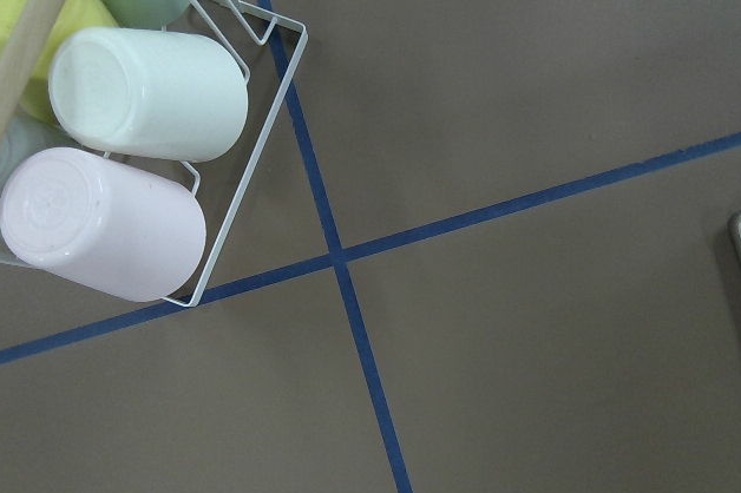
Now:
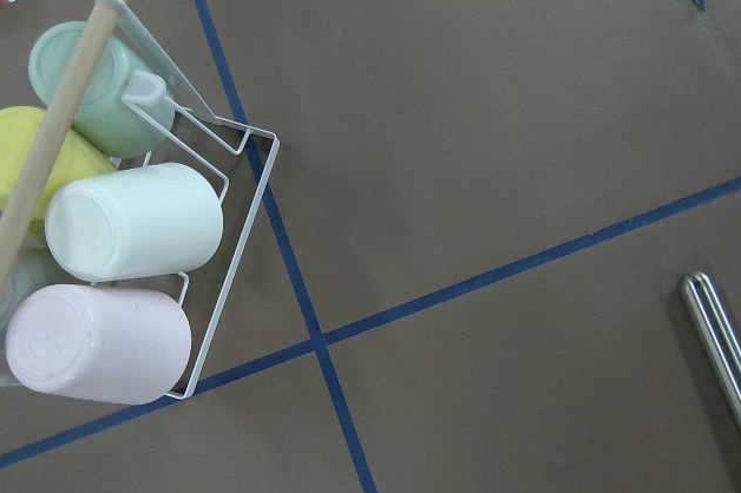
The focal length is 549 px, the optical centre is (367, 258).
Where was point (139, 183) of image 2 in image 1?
[162, 43]
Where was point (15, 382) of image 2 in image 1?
[9, 257]
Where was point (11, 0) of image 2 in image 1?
out of view
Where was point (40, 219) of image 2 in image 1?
[42, 78]
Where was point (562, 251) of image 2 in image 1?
[608, 179]
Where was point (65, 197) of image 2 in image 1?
[75, 46]
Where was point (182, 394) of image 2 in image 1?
[187, 302]
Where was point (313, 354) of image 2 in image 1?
[331, 270]
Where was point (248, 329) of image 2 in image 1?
[262, 238]
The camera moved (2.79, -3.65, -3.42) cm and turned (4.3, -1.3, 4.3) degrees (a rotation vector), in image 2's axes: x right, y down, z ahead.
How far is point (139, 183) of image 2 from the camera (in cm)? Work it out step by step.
Match in image 1: (162, 43)
Lens distortion: small
Corrected for the turn = (162, 43) rotated by (-4.3, 1.3, -4.3) degrees = (167, 106)
Parallax in y = 106 - 183 = -77 px
Pixels from centre = 106 - 258 = -152 px
Depth = (focal length * move down - pixels from centre * move ahead) / parallax = (549 * (-3.65) - (-152) * (-3.42)) / (-77) = (-2003.85 - 519.84) / (-77) = -2523.69 / (-77) = 32.8 cm
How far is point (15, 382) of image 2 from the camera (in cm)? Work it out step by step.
Match in image 1: (9, 257)
Lens distortion: small
Corrected for the turn = (9, 257) rotated by (-4.3, 1.3, -4.3) degrees = (27, 324)
Parallax in y = 324 - 382 = -58 px
Pixels from centre = 324 - 258 = 66 px
Depth = (focal length * move down - pixels from centre * move ahead) / parallax = (549 * (-3.65) - 66 * (-3.42)) / (-58) = (-2003.85 - (-225.72)) / (-58) = -1778.13 / (-58) = 30.7 cm
